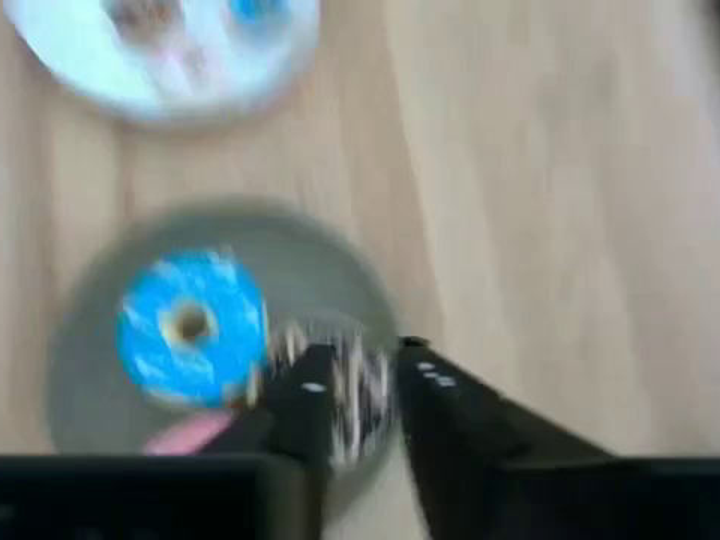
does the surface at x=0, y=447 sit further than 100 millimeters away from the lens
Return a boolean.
true
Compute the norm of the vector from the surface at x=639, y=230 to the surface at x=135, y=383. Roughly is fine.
roughly 356 millimeters
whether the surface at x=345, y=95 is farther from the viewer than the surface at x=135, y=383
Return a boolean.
true
